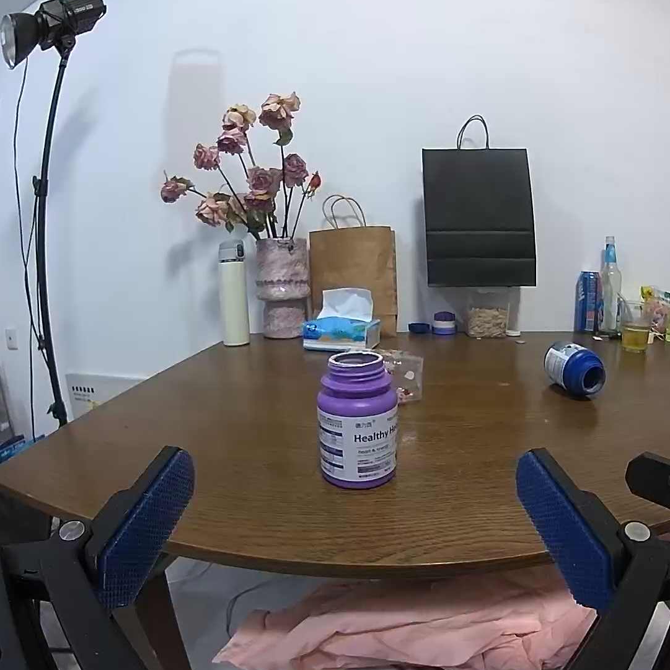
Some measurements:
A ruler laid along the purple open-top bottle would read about 10.9 centimetres.
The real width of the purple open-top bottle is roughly 5.9 centimetres.
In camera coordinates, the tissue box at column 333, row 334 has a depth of 73.9 centimetres.
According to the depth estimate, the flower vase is 85.4 centimetres from the camera.
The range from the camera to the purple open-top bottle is 27.1 centimetres.
